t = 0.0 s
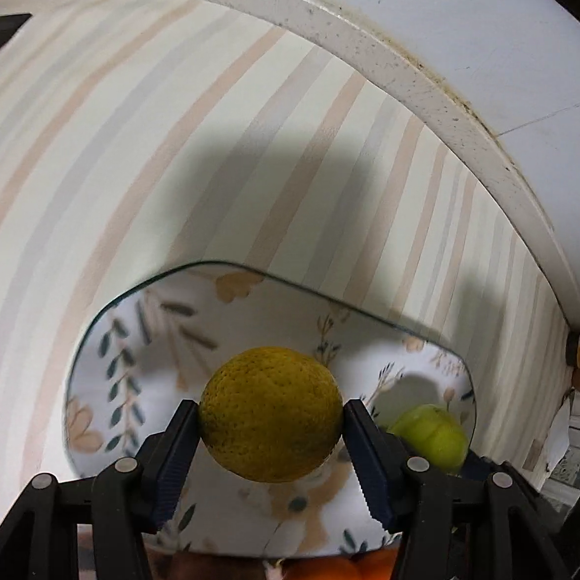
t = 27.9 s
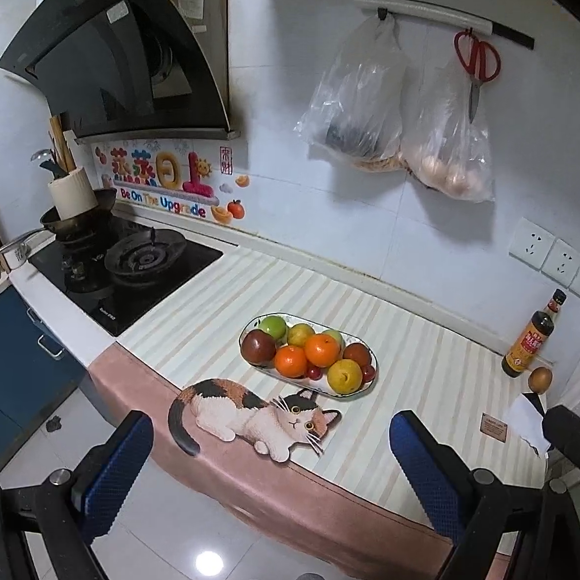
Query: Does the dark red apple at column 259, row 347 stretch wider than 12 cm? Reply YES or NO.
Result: NO
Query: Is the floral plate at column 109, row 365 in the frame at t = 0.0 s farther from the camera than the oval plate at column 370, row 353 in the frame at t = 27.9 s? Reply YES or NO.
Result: NO
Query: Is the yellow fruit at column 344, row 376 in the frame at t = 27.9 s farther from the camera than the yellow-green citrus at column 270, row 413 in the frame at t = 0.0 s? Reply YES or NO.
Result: YES
